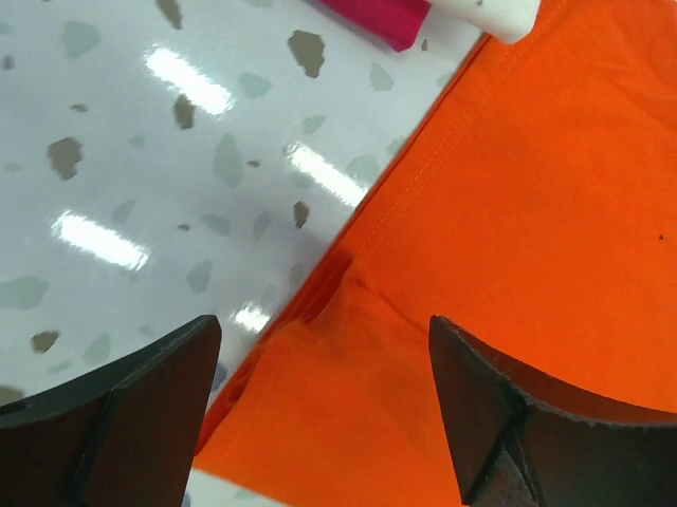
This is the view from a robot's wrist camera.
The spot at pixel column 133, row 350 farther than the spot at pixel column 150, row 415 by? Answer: Approximately 9.6 centimetres
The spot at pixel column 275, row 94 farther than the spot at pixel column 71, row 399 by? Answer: Approximately 10.3 centimetres
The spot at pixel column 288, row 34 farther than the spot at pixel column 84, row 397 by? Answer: Approximately 9.6 centimetres
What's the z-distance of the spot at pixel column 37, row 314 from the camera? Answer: Approximately 17.6 centimetres
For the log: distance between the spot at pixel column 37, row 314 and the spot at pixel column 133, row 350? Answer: Approximately 4.2 centimetres
